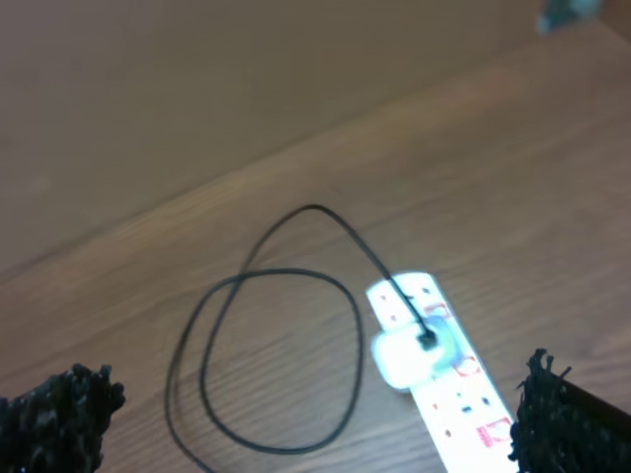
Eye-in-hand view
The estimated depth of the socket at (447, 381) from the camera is 36.5 cm.
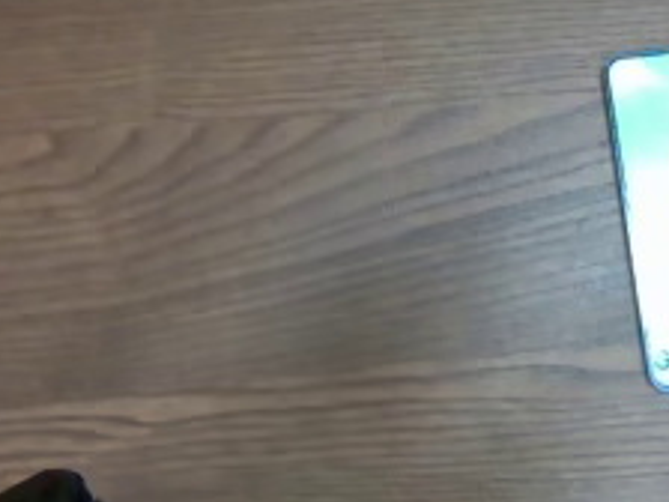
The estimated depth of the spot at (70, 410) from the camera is 47.5 cm.
